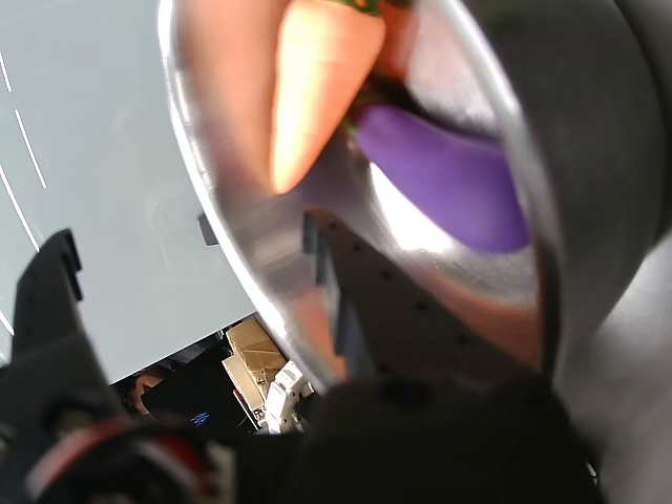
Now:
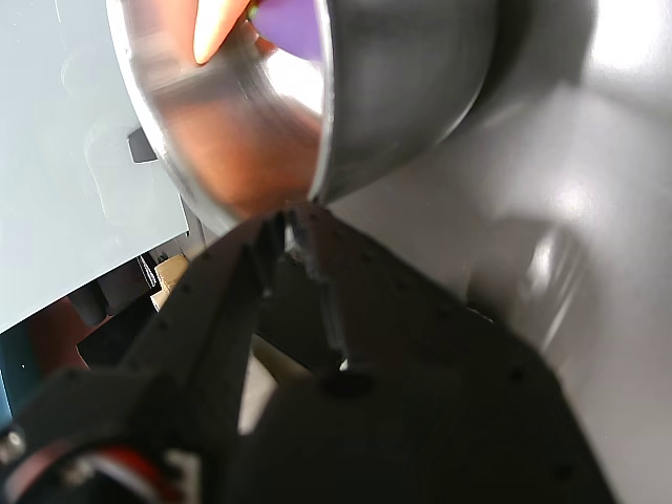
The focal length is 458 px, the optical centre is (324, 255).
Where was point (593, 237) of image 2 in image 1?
out of view
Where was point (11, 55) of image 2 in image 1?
[92, 131]
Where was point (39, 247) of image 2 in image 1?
[136, 328]
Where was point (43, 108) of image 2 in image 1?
[135, 189]
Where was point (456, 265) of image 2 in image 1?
[589, 419]
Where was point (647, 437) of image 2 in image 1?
out of view
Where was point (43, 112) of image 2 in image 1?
[136, 194]
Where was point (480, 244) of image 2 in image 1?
[615, 408]
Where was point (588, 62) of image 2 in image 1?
out of view
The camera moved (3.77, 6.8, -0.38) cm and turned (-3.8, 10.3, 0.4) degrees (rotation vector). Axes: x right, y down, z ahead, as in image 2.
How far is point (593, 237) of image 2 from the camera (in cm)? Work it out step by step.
Same point in image 1: out of view, so can't triangulate
Estimated depth: about 15.5 cm
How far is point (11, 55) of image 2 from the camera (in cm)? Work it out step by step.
Same point in image 1: (92, 131)
Lens distortion: too large to triangulate
Estimated depth: about 33.6 cm
